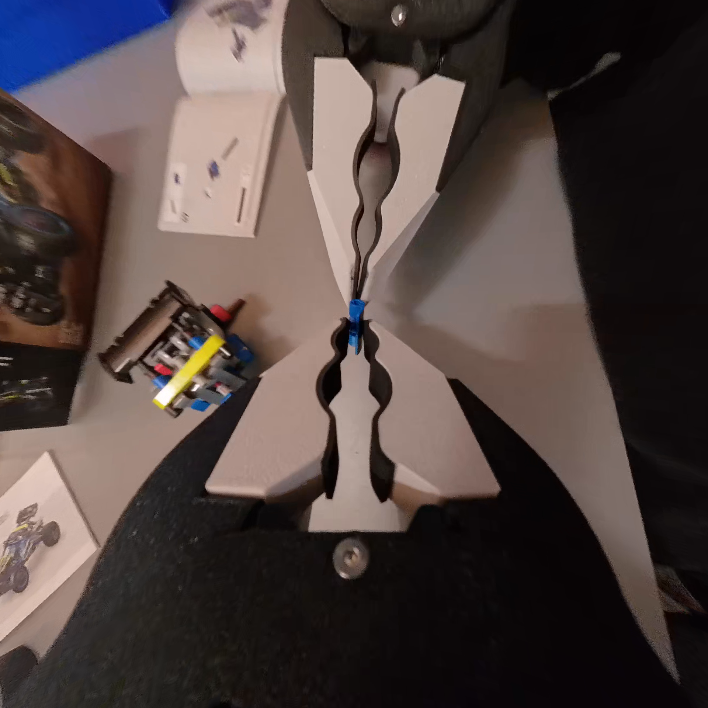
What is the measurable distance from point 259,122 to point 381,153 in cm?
11.9

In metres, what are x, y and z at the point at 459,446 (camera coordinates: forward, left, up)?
(0.074, -0.026, -0.023)

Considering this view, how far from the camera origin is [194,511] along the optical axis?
0.060 m

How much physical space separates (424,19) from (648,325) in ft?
0.578

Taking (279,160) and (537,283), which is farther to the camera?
(279,160)

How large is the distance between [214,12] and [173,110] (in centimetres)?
9.2

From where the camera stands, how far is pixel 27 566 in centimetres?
25.8

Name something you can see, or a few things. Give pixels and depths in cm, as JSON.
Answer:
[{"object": "model", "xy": [180, 356], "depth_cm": 18.2}]

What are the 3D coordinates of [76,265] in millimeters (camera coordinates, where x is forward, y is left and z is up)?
(269, 251, 80)

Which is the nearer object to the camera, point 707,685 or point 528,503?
point 528,503

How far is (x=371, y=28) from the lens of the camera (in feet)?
0.378

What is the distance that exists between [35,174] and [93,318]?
0.121 m

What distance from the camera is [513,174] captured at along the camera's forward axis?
0.213 meters

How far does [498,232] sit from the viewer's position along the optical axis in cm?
21.0

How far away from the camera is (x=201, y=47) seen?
0.875 feet

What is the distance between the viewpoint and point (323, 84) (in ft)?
0.401

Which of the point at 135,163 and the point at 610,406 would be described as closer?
the point at 610,406

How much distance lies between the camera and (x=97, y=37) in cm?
31.9
